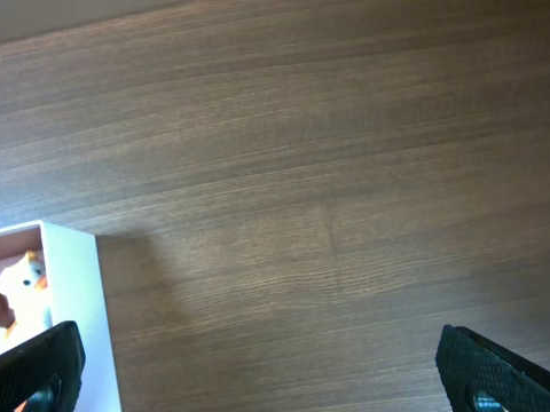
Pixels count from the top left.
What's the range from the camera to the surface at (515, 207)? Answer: Close to 393 millimetres.
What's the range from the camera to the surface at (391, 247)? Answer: Close to 386 millimetres.
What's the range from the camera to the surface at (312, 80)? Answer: Close to 430 millimetres.
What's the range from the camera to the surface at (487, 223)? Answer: Close to 389 millimetres.
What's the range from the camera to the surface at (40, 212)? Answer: Close to 401 millimetres.
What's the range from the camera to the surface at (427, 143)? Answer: Close to 410 millimetres.
